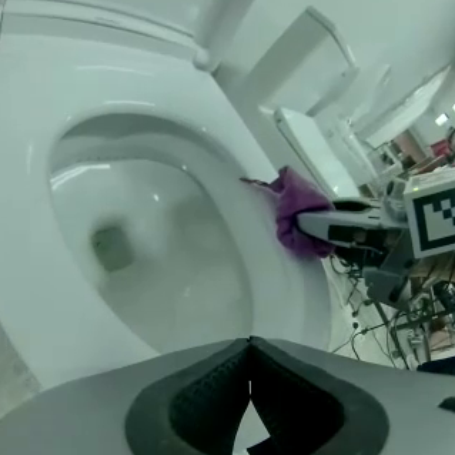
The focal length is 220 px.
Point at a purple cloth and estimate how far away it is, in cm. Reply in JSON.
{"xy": [297, 197], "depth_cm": 23.7}
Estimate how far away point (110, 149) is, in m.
0.301
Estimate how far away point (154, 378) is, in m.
0.065
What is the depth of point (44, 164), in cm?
13.2
